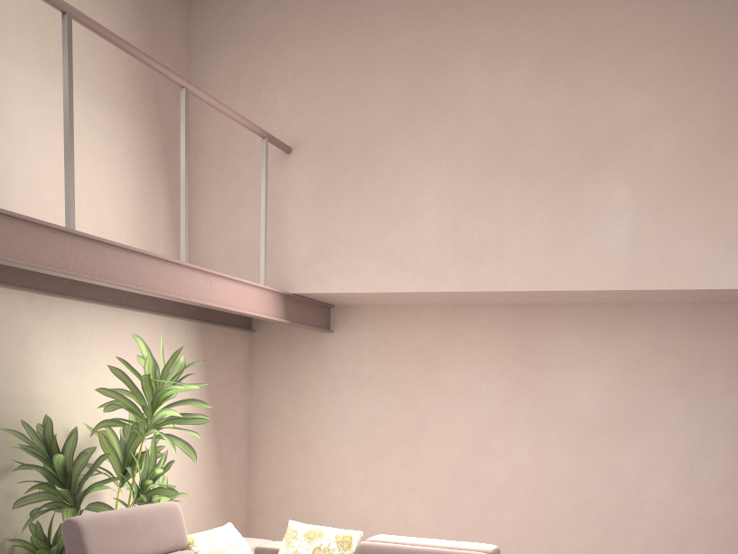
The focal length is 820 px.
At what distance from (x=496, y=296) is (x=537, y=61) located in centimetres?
142

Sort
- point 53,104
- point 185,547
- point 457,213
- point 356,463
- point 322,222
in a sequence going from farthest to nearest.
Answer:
point 356,463
point 322,222
point 457,213
point 53,104
point 185,547

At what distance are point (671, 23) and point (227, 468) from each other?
166 inches

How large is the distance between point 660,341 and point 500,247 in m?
1.30

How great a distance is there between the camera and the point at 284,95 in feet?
20.1

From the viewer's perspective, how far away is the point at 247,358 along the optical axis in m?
6.73

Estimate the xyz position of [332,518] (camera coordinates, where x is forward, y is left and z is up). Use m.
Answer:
(6.27, 0.30, -1.86)

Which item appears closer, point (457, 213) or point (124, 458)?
point (124, 458)

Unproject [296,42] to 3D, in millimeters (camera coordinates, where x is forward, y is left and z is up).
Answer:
(6150, 467, 1501)

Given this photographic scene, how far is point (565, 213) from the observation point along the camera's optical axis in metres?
5.26

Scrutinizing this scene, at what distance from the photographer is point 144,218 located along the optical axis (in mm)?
5828

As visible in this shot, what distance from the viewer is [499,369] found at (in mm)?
5954

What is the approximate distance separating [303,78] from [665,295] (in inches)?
111

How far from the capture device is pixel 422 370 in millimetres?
6177

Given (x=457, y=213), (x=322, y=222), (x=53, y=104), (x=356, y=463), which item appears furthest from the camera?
(x=356, y=463)

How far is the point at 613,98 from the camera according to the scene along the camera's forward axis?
526 cm

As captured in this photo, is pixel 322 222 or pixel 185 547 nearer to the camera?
pixel 185 547

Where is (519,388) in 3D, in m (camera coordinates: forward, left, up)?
(5.87, -1.08, -0.77)

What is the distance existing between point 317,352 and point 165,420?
2.06m

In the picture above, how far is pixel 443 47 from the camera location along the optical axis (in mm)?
5728

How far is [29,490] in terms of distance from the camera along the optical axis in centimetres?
403

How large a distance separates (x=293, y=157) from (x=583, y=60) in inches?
78.0
